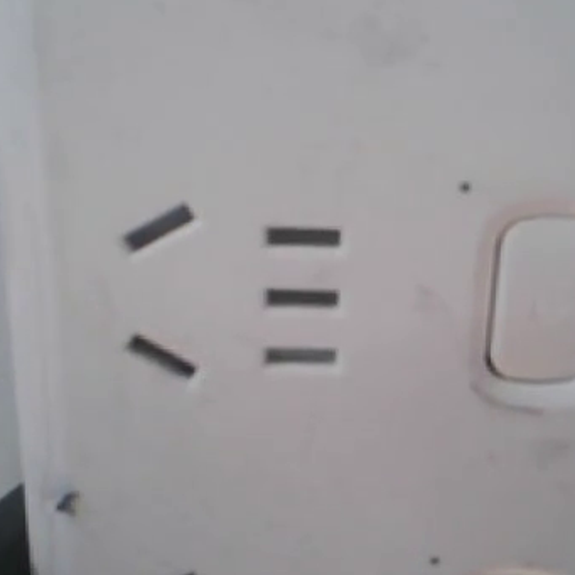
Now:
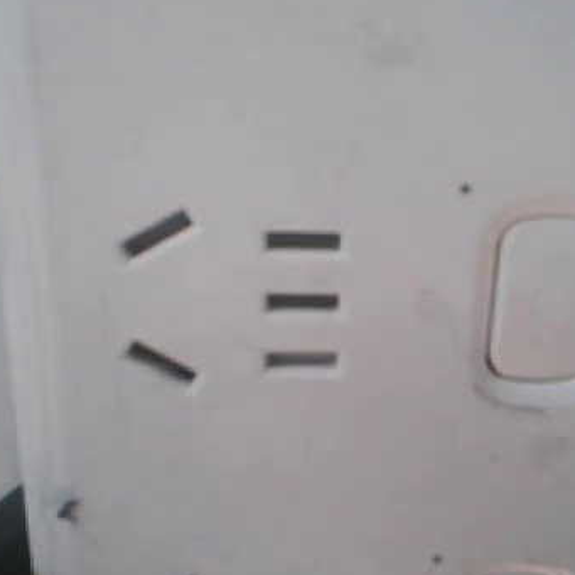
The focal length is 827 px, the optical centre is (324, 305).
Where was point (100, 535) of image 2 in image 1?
moved
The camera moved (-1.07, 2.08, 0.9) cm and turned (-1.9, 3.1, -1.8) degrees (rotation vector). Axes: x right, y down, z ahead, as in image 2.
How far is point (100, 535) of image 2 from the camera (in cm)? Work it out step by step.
Match in image 1: it moved, so can't triangulate
Estimated depth: about 7.7 cm
